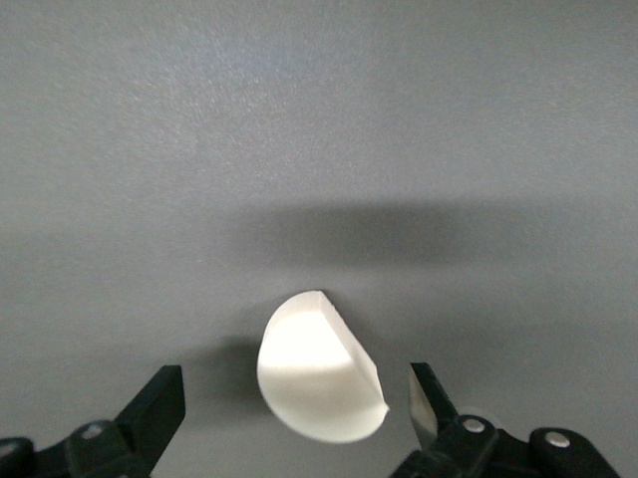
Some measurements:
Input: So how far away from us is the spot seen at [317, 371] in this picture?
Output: around 15.8 cm
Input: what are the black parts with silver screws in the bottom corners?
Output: gripper fingers
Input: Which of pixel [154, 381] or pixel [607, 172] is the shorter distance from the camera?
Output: pixel [154, 381]
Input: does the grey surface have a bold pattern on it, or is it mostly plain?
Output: mostly plain, faintly grainy
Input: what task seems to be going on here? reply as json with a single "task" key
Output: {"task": "reaching for the white rounded object, probably to pick it up"}
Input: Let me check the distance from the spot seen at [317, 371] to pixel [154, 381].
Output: around 6.2 cm
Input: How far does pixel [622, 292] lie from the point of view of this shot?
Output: around 18.4 cm
